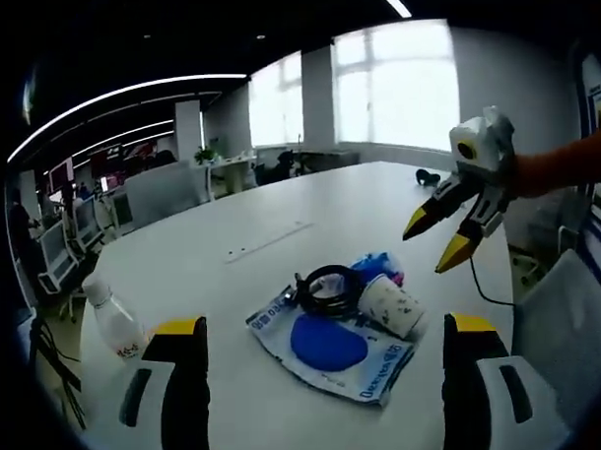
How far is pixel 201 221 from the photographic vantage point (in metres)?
0.74

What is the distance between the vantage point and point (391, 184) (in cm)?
102.5

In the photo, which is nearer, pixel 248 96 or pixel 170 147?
pixel 248 96

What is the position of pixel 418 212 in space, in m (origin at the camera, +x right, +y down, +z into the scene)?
(0.152, -0.018, 0.240)

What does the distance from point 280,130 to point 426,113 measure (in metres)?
2.57

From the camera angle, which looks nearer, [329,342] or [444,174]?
[329,342]

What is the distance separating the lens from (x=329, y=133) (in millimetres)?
2801

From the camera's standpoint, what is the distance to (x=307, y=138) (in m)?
3.11

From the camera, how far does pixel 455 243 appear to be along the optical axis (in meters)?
0.17

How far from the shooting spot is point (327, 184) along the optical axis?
1083 mm

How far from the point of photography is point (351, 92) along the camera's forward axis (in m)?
2.40

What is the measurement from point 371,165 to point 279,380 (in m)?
1.72

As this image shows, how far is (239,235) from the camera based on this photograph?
59.0 centimetres

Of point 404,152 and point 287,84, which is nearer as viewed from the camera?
point 404,152

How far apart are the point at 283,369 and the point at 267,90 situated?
4403mm

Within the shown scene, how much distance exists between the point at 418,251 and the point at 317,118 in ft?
9.66

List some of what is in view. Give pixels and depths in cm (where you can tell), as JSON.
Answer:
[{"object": "paper cup", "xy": [392, 306], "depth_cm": 23.1}, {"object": "flat plastic packet", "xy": [379, 370], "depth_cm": 18.9}, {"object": "plastic bottle", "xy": [109, 318]}, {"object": "white bench", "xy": [279, 225], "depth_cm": 63.4}, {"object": "black coiled cable", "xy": [327, 289]}]

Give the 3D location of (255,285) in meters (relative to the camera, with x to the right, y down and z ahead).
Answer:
(-0.087, 0.114, 0.383)
